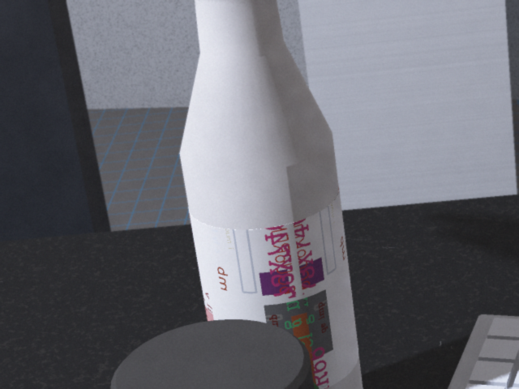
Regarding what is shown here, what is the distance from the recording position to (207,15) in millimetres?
495

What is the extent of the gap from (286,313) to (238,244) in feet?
0.112

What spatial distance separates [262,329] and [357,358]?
0.096 meters

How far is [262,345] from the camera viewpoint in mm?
461

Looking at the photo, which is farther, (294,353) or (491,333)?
(491,333)

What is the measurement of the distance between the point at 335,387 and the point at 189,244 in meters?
0.250

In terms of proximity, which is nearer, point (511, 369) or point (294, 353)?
point (294, 353)

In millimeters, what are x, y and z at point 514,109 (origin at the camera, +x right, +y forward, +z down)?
(539, 2861, -181)

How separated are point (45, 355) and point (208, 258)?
18.5 centimetres

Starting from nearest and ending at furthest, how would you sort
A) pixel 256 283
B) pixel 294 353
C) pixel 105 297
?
pixel 294 353 → pixel 256 283 → pixel 105 297

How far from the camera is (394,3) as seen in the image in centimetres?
169.2

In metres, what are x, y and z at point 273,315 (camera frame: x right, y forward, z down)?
(0.005, 0.523, 0.047)

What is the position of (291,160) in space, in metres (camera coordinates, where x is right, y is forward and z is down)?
(0.012, 0.502, -0.013)

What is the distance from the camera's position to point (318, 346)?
0.533 m

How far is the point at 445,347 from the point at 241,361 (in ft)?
0.676

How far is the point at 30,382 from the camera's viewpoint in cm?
65.7

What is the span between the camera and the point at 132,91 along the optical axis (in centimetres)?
317.6

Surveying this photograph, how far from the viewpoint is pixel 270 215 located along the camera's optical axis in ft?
1.662

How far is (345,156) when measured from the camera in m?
1.779

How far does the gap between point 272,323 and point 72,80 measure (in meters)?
1.292

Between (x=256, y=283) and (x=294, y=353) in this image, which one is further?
(x=256, y=283)

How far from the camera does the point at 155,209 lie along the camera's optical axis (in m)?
2.623

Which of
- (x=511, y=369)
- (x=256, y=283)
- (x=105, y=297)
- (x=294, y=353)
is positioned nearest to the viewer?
(x=294, y=353)
